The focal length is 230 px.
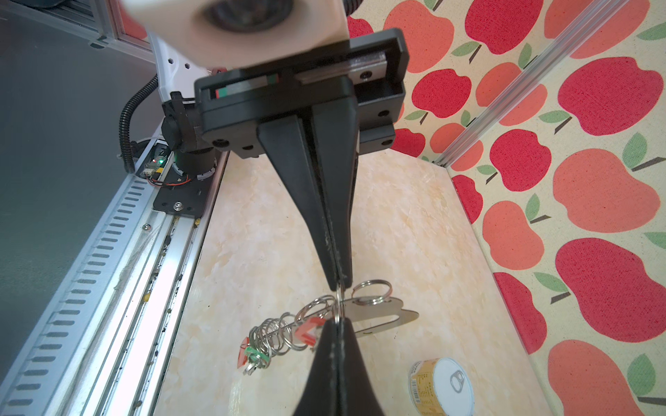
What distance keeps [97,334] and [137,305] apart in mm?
41

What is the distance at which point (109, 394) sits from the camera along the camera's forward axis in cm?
25.3

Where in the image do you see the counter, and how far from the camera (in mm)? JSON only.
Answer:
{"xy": [270, 234], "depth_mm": 430}

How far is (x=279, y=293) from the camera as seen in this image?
381 mm

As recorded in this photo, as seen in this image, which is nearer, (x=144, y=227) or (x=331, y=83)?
(x=331, y=83)

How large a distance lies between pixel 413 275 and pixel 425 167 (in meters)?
0.403

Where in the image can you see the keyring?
[373,300]

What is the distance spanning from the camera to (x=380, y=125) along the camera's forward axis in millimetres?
145

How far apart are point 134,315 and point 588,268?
32.44 inches

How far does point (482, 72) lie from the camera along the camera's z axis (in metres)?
0.666

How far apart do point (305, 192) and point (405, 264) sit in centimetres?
47.7

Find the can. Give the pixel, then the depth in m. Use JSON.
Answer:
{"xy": [443, 385], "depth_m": 0.348}

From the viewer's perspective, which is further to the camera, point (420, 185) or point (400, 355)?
point (420, 185)

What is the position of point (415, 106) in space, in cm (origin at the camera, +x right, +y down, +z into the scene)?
(24.8, -26.9, 73.4)

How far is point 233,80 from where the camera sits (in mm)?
111

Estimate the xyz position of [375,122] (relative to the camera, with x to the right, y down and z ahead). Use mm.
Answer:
(23, -43, 140)

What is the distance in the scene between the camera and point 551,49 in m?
0.618

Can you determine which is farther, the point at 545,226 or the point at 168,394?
the point at 545,226

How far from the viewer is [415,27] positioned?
22.43 inches

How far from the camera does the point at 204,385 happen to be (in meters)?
0.285
